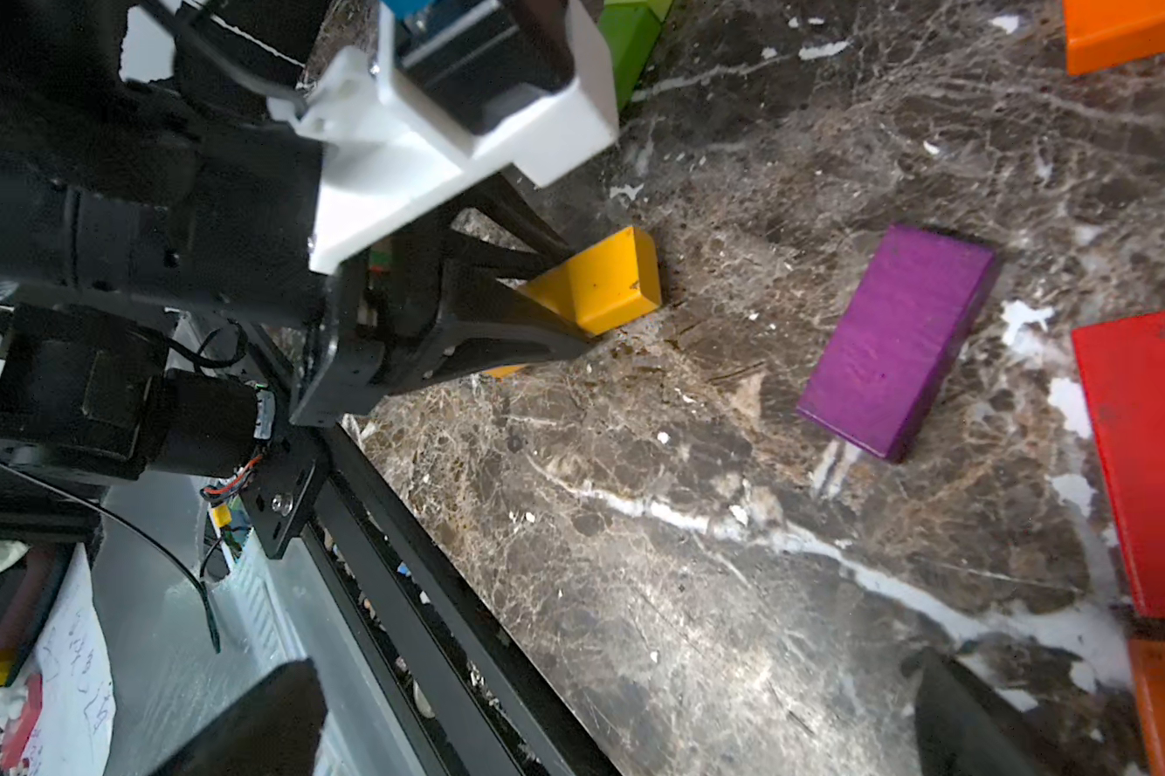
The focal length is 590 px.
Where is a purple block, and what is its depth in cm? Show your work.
Location: (926, 282)
Edges: (846, 439), (948, 238)
Apparent size = √((948 − 846)² + (439 − 238)²) = 225 px
Real size ≈ 5.9 cm
Distance = focal length × real size ÷ apparent size = 590 × 5.9 ÷ 225 = 15.5 cm
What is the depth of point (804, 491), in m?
0.183
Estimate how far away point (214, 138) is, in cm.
16.0
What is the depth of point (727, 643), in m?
0.186
